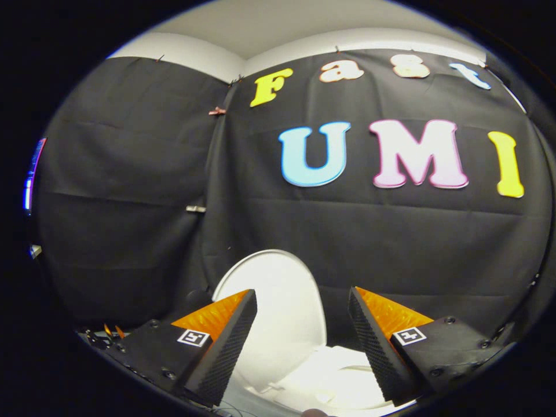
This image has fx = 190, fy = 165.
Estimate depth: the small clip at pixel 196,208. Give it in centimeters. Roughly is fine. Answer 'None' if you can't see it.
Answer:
108 centimetres
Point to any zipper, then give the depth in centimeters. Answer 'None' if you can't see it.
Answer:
None
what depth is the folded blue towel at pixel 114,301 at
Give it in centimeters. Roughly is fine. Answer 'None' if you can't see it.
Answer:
None
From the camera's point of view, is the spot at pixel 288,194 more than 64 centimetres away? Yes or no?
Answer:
yes
